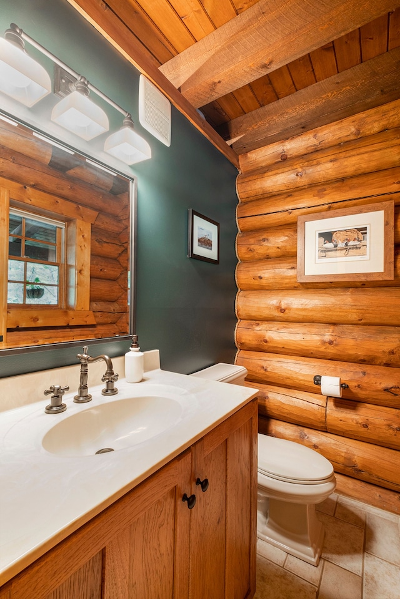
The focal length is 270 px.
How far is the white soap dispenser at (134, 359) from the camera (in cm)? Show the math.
Opposite edges: (134, 335), (134, 383)
Physical size ≈ 22.4 cm
Apparent size = 383 - 335 = 48 px
Distance = focal length × physical size / apparent size = 270 × 22.4 / 48 = 126.0 cm
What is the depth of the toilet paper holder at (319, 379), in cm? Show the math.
Opposite edges: (313, 379), (348, 385)
Physical size ≈ 24.5 cm
Apparent size = √((348 - 313)² + (385 - 379)²) = 36 px
Distance = focal length × physical size / apparent size = 270 × 24.5 / 36 = 183.8 cm
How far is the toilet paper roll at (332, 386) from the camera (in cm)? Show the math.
Opposite edges: (330, 376), (330, 396)
Physical size ≈ 13.7 cm
Apparent size = 396 - 376 = 20 px
Distance = focal length × physical size / apparent size = 270 × 13.7 / 20 = 184.9 cm
